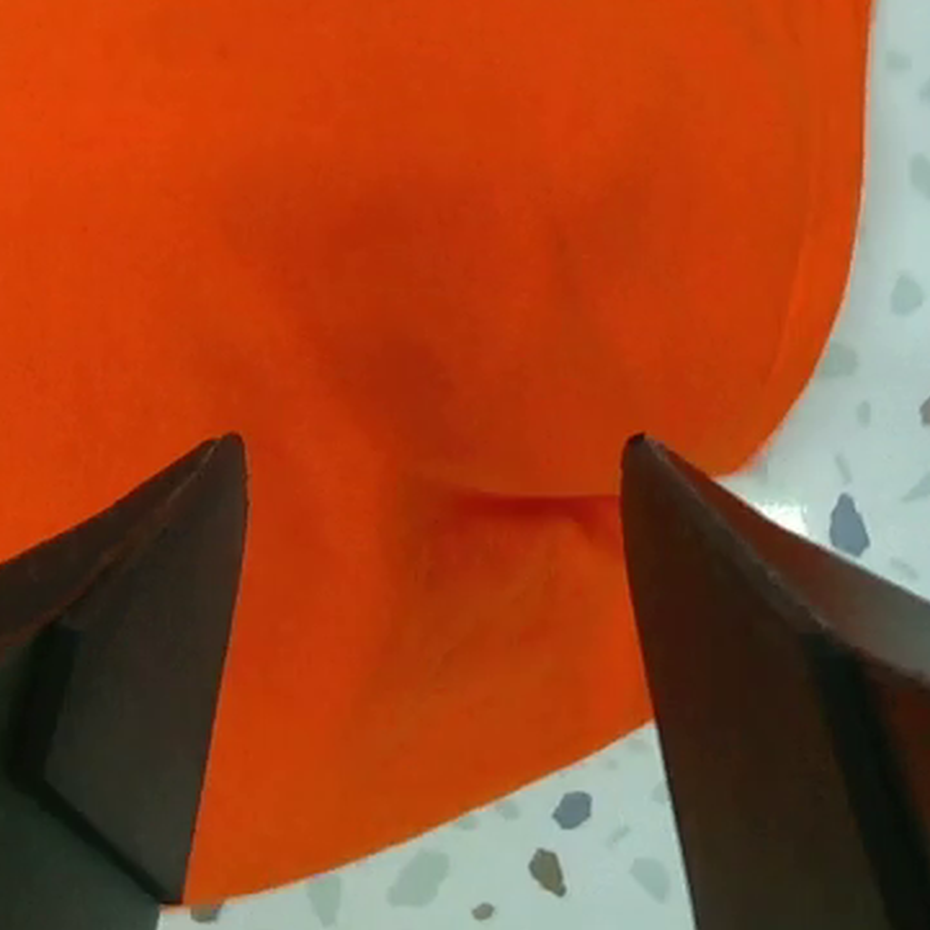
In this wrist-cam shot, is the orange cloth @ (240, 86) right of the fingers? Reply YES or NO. NO
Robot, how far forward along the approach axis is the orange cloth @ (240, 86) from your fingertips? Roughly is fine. 18 centimetres
